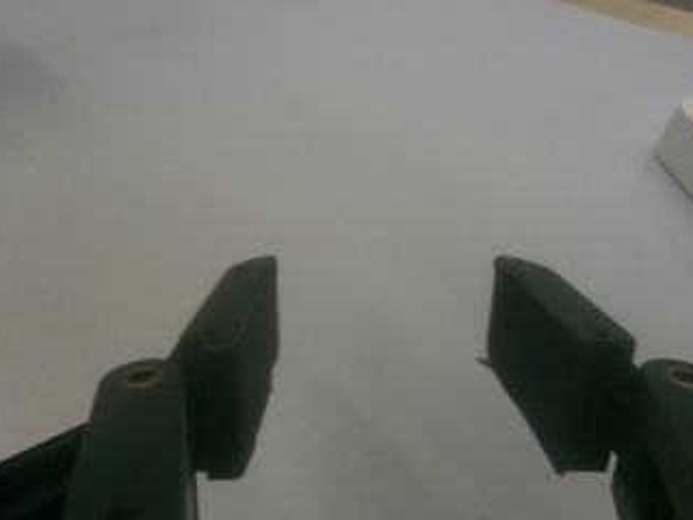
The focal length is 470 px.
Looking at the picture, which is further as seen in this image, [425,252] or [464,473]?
[425,252]

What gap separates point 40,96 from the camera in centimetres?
30.1

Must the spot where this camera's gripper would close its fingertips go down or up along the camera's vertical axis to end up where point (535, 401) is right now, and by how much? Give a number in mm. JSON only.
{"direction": "down", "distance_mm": 18}

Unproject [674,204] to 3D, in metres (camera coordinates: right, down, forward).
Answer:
(0.149, -0.025, 0.214)

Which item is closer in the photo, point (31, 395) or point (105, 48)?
point (31, 395)

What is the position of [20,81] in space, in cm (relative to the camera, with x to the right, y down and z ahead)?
(-22.1, -12.1, 31.5)

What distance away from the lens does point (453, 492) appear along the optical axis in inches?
5.56

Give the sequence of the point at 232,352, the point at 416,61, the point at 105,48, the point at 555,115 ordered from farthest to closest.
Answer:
the point at 105,48 > the point at 416,61 > the point at 555,115 > the point at 232,352

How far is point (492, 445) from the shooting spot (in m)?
0.150

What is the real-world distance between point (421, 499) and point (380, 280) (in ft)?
0.272

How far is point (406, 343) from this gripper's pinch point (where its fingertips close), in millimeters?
68

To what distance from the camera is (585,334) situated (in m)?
0.071

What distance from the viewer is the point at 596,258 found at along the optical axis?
19.6 centimetres

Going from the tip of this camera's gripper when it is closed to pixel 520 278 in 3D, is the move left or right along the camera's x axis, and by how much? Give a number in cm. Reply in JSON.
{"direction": "right", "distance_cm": 2.5}

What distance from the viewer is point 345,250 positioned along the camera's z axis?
20.4 centimetres

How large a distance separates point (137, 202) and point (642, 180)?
0.801 ft

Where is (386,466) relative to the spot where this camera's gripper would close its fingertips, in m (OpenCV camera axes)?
(0.004, 0.058, 0.034)

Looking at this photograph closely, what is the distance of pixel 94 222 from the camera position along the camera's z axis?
8.75 inches

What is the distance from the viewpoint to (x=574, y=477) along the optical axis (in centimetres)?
14.3

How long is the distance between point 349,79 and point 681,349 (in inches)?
8.89

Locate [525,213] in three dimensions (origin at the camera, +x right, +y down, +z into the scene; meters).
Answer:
(0.081, -0.021, 0.214)

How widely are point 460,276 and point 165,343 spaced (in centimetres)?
11.8

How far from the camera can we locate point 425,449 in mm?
150

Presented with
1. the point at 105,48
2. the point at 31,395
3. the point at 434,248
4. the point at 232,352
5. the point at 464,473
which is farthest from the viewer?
the point at 105,48

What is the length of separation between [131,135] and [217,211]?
0.292 feet

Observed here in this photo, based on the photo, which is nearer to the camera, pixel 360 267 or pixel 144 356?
pixel 144 356

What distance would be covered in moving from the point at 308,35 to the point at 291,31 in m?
0.016
